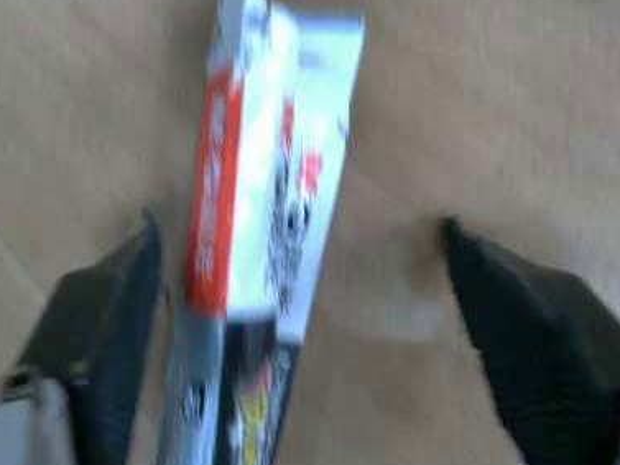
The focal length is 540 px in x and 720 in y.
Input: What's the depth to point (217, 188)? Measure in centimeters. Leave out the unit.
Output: 12.2
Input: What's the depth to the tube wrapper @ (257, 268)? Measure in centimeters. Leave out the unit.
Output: 12.2
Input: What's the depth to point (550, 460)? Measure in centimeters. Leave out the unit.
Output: 9.9
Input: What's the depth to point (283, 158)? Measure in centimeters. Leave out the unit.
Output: 12.8
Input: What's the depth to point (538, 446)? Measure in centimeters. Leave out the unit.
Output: 10.2
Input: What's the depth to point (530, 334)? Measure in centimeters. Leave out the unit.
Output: 10.3
